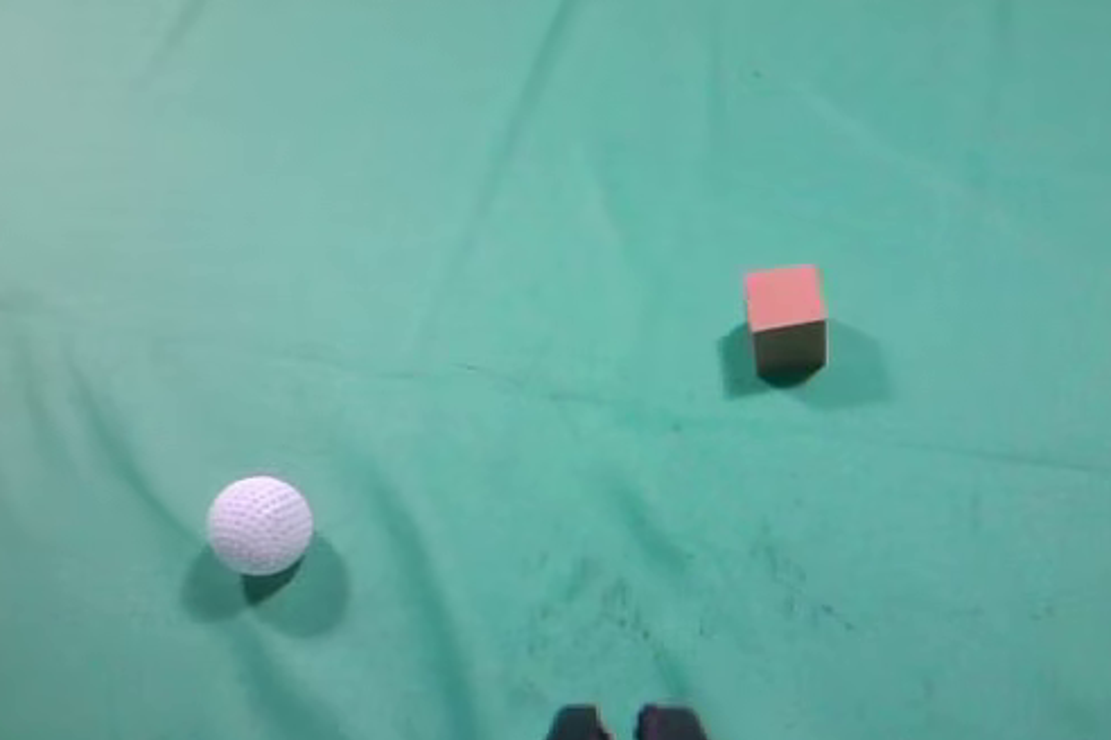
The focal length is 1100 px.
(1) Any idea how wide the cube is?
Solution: 0.031 m
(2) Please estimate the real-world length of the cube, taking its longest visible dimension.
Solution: 0.044 m
